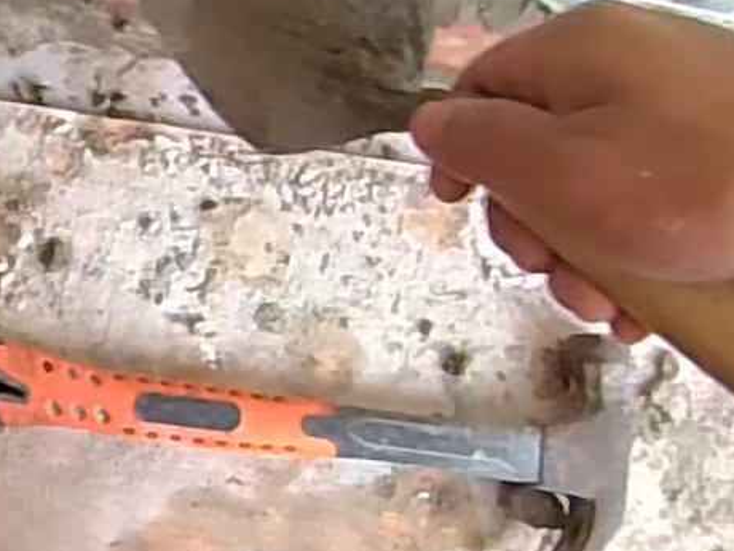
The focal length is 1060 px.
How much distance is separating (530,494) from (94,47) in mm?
307

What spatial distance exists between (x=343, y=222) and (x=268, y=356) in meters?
0.08

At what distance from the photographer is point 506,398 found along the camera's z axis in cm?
55.6

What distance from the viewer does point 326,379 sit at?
52.4cm

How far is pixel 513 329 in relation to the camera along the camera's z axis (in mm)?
559

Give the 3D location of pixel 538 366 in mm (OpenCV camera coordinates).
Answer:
(84, 46, 564)

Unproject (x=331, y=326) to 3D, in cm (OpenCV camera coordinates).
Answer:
(-1.9, 2.5, 52.7)

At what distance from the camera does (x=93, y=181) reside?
1.603 feet

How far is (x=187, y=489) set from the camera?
498 millimetres

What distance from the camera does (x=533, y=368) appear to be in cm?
56.3

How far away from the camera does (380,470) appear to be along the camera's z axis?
531mm

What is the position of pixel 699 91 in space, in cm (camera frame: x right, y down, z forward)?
(7.4, -4.2, 26.1)

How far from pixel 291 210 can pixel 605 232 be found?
0.885 feet

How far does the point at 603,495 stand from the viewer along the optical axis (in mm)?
529

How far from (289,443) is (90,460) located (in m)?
0.09

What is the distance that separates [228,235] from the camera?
51.1cm
